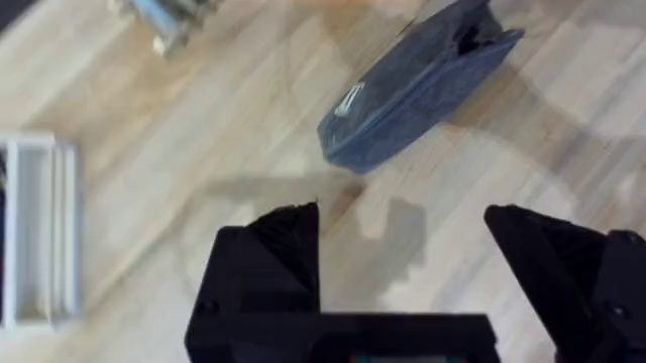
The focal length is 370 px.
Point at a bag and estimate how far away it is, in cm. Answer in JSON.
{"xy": [410, 91], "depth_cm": 32.9}
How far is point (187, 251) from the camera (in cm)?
39.8
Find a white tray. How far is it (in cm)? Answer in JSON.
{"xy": [36, 232], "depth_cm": 36.8}
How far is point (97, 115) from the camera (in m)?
0.40
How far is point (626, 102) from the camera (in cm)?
44.4
